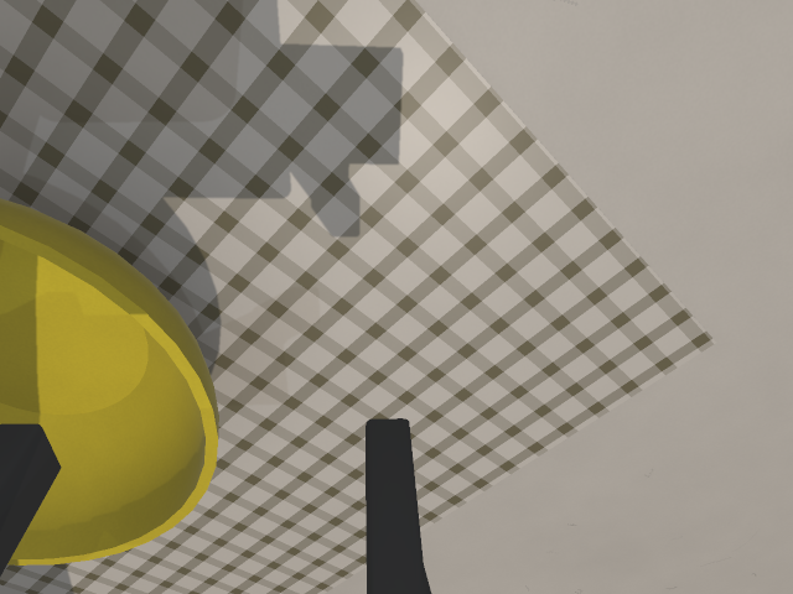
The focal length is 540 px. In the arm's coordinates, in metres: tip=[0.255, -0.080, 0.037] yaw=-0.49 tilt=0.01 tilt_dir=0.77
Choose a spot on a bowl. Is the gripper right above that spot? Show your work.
Bowl: pixel (99, 391)
Going straight down, the gripper lands at: (263, 266)
Error right in the image ≈ -0.053 m
Error up in the image ≈ -0.042 m
Image right, in the arm's axes = (cos(yaw), sin(yaw)) = (cos(-0.49), sin(-0.49)) = (0.882, -0.471)
Image up, in the arm's axes = (-sin(yaw), cos(yaw)) = (0.471, 0.882)
Move = error right × image right + error up × image up = -0.053 × (0.882, -0.471) + (-0.042) × (0.471, 0.882) = (-0.067, -0.012) m
New position = tip + move = (0.255, -0.080) + (-0.067, -0.012) = (0.188, -0.092) m
Distance to move = √((-0.067)² + (-0.012)²) = 0.068 m
Lined up (within 0.02 m)? 0.068 ≥ 0.02, so no
